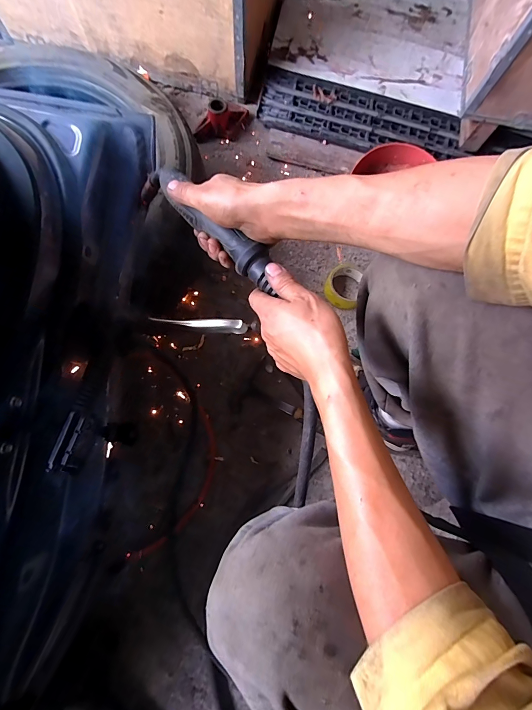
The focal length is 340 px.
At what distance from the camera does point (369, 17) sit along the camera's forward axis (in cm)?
94.4

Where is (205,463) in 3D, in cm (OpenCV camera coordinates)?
(-12.3, 21.9, 68.0)

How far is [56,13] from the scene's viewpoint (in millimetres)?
817

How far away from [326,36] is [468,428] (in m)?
1.120

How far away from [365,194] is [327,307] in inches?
3.83

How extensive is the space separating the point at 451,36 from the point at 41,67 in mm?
1050

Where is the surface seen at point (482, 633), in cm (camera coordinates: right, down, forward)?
(12.5, 16.0, 19.3)

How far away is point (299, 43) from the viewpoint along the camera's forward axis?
930 millimetres

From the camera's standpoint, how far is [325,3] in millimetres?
978

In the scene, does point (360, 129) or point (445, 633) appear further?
point (360, 129)

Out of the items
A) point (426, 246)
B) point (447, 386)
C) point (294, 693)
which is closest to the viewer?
point (294, 693)

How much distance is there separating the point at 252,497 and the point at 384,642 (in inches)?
19.74

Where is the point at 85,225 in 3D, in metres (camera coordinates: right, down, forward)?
(-0.244, -0.175, 0.453)

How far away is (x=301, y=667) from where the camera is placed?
0.211m

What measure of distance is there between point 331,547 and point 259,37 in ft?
3.906

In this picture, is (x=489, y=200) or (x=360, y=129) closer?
(x=489, y=200)

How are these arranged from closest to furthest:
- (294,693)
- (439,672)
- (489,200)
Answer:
1. (439,672)
2. (294,693)
3. (489,200)

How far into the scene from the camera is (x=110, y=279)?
0.497 m

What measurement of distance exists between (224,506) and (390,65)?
1196 mm

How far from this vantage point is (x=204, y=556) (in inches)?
25.20

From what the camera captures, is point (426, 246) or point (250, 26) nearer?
point (426, 246)

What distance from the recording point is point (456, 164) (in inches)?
9.75

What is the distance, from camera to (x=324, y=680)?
0.213 m
